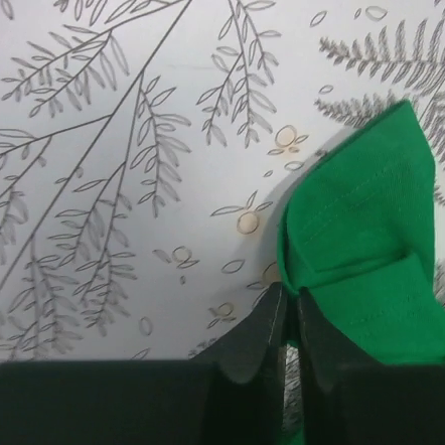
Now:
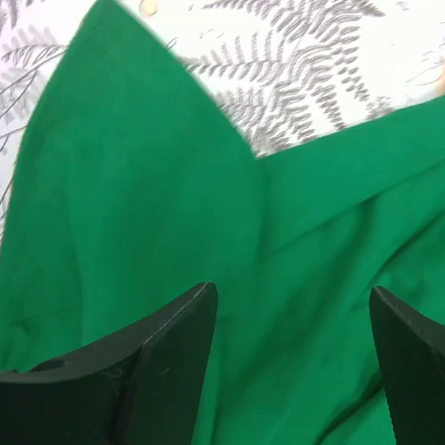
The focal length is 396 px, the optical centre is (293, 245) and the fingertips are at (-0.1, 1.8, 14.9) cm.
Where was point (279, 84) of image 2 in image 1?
[438, 95]
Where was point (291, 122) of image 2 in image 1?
[442, 146]
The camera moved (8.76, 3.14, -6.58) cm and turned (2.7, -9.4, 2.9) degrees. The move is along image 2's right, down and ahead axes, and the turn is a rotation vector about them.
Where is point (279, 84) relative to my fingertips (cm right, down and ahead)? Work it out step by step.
Match in image 1: (438, 95)
Lens distortion: small
With the camera's turn undone = (438, 95) rotated by (-2.7, 9.4, -2.9) degrees = (506, 96)
Shift in x = 506 − 279 = 227 px
Pixels from centre = 506 − 293 = 213 px
Depth = (focal length × move right − pixels from centre × move ahead) / shift = (396 × 8.76 − 213 × (-6.58)) / 227 = (3468.96 − (-1401.54)) / 227 = 4870.5 / 227 = 21.5 cm
Right of the camera = (x − centre x) × depth / focal length = (279 − 293) × 21.5 / 396 = -0.8 cm
Down from the camera = (y − centre y) × depth / focal length = (84 − 245) × 21.5 / 396 = -8.7 cm
From the fingertips = (right, down, depth) − fingertips = (-0.8, -8.7, 21.5) − (-0.1, 1.8, 14.9) = (-0.7, -10.5, 6.6) cm
Between the fingers? no
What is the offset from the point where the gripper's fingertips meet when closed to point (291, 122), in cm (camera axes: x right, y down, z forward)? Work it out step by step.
Match in image 1: (442, 146)
Lens distortion: small
With the camera's turn undone = (442, 146) rotated by (-2.7, 9.4, -2.9) degrees = (514, 149)
Shift in x = 514 − 291 = 223 px
Pixels from centre = 514 − 293 = 221 px
Depth = (focal length × move right − pixels from centre × move ahead) / shift = (396 × 8.76 − 221 × (-6.58)) / 223 = (3468.96 − (-1454.18)) / 223 = 4923.14 / 223 = 22.1 cm
Right of the camera = (x − centre x) × depth / focal length = (291 − 293) × 22.1 / 396 = -0.1 cm
Down from the camera = (y − centre y) × depth / focal length = (122 − 245) × 22.1 / 396 = -6.9 cm
From the fingertips = (right, down, depth) − fingertips = (-0.1, -6.9, 22.1) − (-0.1, 1.8, 14.9) = (0.0, -8.7, 7.2) cm
Between the fingers? no
